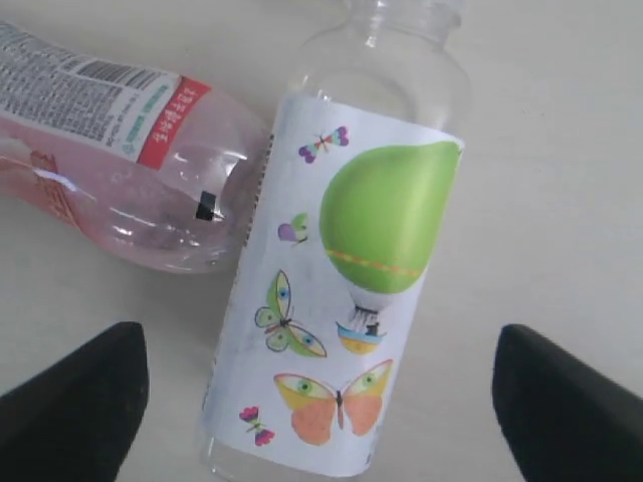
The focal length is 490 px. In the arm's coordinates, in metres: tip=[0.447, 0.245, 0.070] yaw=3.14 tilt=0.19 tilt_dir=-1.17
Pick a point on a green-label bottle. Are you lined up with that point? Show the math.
Green-label bottle: at (347, 291)
Where the gripper would land: (331, 314)
Gap right in the picture ≈ 0.004 m
Gap up in the picture ≈ 0.007 m
Picture right, in the arm's axes = (cos(yaw), sin(yaw)) = (cos(3.14), sin(3.14)) = (-1.000, 0.002)
Picture up, in the arm's axes = (-sin(yaw), cos(yaw)) = (-0.002, -1.000)
Move = gap right × picture right + gap up × picture up = 0.004 × (-1.000, 0.002) + 0.007 × (-0.002, -1.000) = (-0.004, -0.007) m
Target = tip + move = (0.447, 0.245) + (-0.004, -0.007) = (0.443, 0.238) m
Length of the move = √((-0.004)² + (-0.007)²) = 0.008 m
Lined up (within 0.02 m)? 0.008 < 0.02, so yes
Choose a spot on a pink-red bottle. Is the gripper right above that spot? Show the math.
Pink-red bottle: at (121, 172)
Where the gripper would land: (331, 314)
Gap right in the picture ≈ -0.067 m
Gap up in the picture ≈ 0.041 m
Picture right, in the arm's axes = (cos(yaw), sin(yaw)) = (cos(3.14), sin(3.14)) = (-1.000, 0.002)
Picture up, in the arm's axes = (-sin(yaw), cos(yaw)) = (-0.002, -1.000)
Move = gap right × picture right + gap up × picture up = -0.067 × (-1.000, 0.002) + 0.041 × (-0.002, -1.000) = (0.067, -0.041) m
Target = tip + move = (0.447, 0.245) + (0.067, -0.041) = (0.514, 0.204) m
Length of the move = √(0.067² + (-0.041)²) = 0.079 m
Lined up (within 0.02 m)? 0.079 ≥ 0.02, so no
